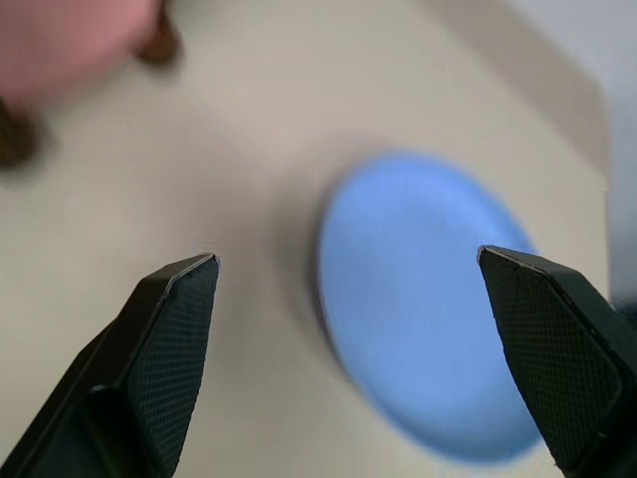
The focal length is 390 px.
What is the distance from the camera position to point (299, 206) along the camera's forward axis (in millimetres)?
248

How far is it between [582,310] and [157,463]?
0.076 metres

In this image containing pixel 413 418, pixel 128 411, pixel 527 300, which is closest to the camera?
pixel 128 411

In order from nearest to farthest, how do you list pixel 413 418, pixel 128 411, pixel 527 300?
pixel 128 411
pixel 527 300
pixel 413 418

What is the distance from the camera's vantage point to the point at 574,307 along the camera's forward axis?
0.218 ft

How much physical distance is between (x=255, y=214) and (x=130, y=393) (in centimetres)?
17.6

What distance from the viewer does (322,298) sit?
8.57 inches

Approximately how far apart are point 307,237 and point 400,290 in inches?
2.71

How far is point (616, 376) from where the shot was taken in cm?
5.8

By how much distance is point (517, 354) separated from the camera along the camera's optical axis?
8.4 centimetres

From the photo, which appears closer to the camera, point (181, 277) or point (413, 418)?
point (181, 277)

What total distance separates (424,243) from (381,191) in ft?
0.166

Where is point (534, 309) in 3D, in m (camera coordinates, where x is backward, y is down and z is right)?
(-0.077, 0.014, 0.043)

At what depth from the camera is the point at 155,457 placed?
65 mm

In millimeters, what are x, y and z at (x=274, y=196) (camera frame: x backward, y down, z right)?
(-241, -26, -24)

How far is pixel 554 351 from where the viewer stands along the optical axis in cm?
7.0

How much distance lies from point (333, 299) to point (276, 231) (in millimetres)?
52

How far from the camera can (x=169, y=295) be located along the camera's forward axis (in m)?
0.071

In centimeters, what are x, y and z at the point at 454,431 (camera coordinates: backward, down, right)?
(-22.0, 10.9, 7.9)

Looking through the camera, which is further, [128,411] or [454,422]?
[454,422]

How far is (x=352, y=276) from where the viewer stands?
23.2cm

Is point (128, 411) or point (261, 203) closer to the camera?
point (128, 411)

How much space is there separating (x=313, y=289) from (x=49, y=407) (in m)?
0.178
